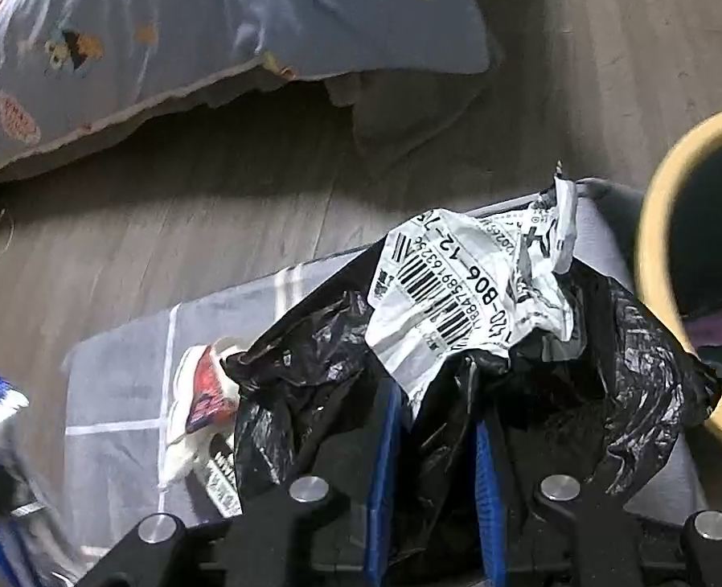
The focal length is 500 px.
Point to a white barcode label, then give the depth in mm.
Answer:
[482,306], 105 mm

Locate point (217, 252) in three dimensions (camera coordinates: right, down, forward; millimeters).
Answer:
(-233, -65, 774)

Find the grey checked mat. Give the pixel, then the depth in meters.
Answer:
(120, 379), 0.424 meters

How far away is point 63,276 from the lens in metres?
0.966

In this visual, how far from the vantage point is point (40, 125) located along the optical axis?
83.5 cm

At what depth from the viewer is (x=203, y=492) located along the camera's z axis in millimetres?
344

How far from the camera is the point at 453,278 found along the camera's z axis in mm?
110

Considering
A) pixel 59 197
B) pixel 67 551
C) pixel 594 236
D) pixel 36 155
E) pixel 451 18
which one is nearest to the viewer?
pixel 594 236

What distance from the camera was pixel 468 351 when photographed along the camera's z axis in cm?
10.1

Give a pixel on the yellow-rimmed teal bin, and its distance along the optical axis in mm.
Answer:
(666, 202), 250 mm

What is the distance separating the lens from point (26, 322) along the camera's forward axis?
3.195 feet

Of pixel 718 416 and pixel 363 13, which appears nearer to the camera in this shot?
pixel 718 416

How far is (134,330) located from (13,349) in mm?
823

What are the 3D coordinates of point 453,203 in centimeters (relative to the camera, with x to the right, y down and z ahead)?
(12.0, -11.7, 63.1)

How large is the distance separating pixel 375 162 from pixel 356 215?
0.088m

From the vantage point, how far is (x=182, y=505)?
34.6 centimetres

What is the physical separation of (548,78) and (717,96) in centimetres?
26.2

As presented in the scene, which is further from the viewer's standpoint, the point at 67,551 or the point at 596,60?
the point at 596,60

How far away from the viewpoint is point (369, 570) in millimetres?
65

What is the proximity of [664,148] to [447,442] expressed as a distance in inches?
24.20
